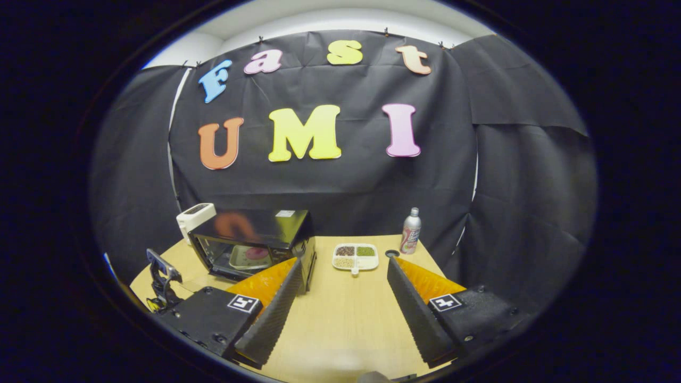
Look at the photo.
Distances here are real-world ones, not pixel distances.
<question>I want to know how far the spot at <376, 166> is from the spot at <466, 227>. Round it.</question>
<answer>64 centimetres</answer>
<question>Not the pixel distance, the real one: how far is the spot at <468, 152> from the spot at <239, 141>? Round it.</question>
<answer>114 centimetres</answer>
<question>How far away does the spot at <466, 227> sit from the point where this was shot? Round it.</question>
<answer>74 centimetres</answer>
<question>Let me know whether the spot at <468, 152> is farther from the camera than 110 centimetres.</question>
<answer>no</answer>
